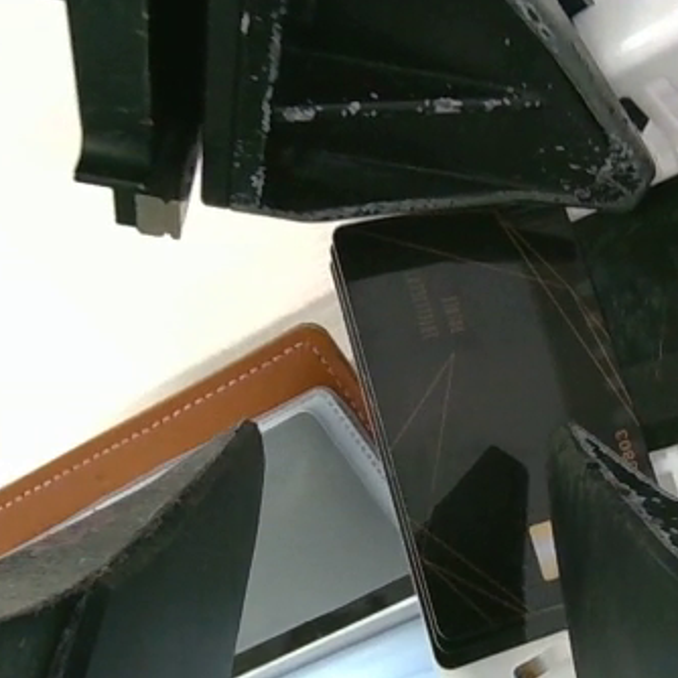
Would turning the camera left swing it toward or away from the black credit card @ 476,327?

away from

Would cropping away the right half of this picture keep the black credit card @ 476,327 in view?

no

